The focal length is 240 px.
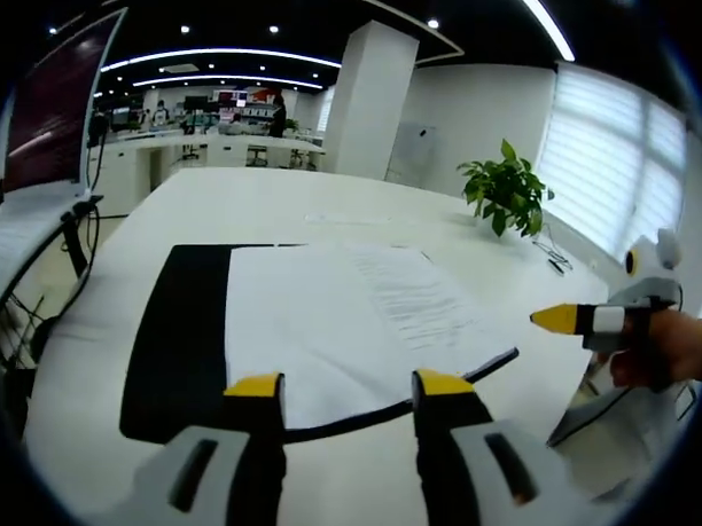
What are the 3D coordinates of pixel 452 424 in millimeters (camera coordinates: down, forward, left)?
(56, 65, -35)

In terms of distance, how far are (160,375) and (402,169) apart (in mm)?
3838

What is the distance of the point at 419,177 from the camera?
328.6cm

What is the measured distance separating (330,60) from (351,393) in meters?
5.467

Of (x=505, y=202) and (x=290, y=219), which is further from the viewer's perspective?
(x=505, y=202)

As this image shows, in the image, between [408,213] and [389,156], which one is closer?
[408,213]

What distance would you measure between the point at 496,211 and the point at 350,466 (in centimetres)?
87.2

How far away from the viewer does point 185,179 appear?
0.657m

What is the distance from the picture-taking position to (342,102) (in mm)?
2457

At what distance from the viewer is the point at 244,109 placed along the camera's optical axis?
3795 mm

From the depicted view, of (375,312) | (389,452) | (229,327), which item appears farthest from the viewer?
(375,312)

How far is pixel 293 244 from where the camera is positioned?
0.418 meters

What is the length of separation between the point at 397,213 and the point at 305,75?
6.758 m

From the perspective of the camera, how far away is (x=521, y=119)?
1.805m

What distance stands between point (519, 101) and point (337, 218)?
285.1cm

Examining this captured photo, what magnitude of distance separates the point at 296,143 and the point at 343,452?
2756 mm

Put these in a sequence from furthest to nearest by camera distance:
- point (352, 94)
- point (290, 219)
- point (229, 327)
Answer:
point (352, 94)
point (290, 219)
point (229, 327)

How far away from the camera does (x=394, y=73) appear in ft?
7.381

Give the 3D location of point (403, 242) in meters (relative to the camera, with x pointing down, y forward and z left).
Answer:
(-0.047, 0.543, -0.119)

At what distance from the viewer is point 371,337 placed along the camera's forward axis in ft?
0.857

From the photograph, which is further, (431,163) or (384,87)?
(431,163)

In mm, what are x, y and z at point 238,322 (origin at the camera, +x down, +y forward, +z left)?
(66, 240, 124)

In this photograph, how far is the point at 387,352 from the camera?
246 mm
